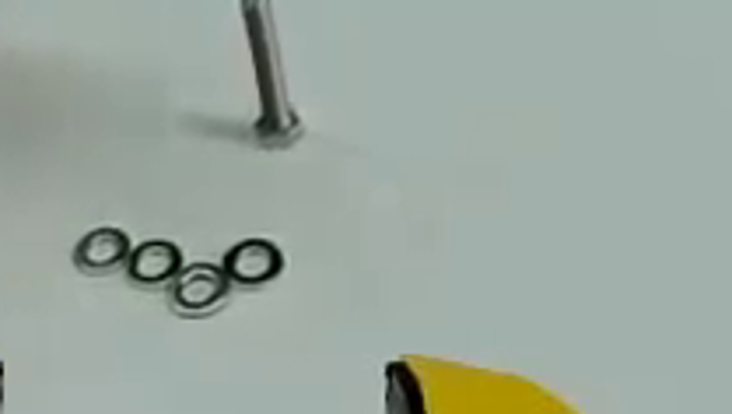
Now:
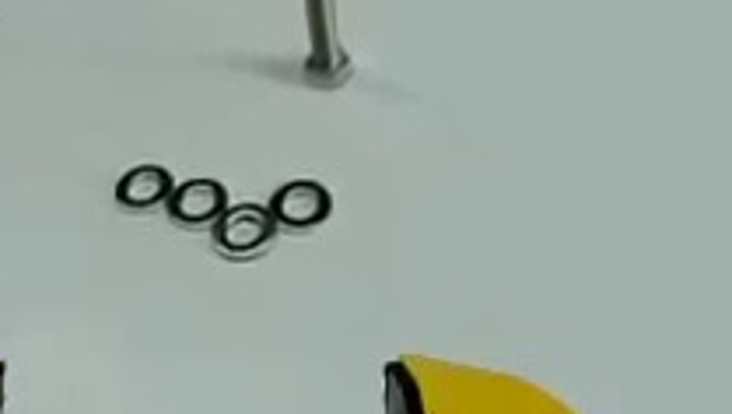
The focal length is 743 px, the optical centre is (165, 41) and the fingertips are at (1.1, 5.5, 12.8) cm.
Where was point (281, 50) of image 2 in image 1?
[232, 112]
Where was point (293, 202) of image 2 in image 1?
[246, 261]
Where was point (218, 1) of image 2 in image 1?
[174, 64]
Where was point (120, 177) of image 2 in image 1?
[80, 240]
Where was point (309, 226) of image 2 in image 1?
[262, 283]
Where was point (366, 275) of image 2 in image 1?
[322, 324]
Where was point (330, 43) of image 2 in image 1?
[280, 105]
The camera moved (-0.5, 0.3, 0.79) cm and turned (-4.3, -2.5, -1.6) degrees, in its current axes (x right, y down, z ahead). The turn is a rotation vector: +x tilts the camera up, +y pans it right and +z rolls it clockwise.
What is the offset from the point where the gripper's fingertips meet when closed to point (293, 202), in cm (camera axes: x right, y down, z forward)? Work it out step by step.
Same point in image 1: (246, 261)
Lens distortion: too large to triangulate
Estimated depth ≈ 22.3 cm
Right of the camera ≈ 4.0 cm
Down from the camera ≈ 5.0 cm
From the fingertips = (right, down, depth) - fingertips = (4.0, 5.0, 22.3) - (1.1, 5.5, 12.8) = (2.9, -0.5, 9.5) cm
Between the fingers? no
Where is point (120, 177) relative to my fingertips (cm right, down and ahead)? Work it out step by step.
Same point in image 1: (80, 240)
Lens distortion: too large to triangulate
Estimated depth ≈ 24.9 cm
Right of the camera = (x - centre x) * depth / focal length = (120 - 165) * 24.9 / 743 = -1.5 cm
Down from the camera = (y - centre y) * depth / focal length = (177 - 41) * 24.9 / 743 = 4.6 cm
From the fingertips = (right, down, depth) - fingertips = (-1.5, 4.6, 24.9) - (1.1, 5.5, 12.8) = (-2.6, -0.9, 12.1) cm
Between the fingers? no
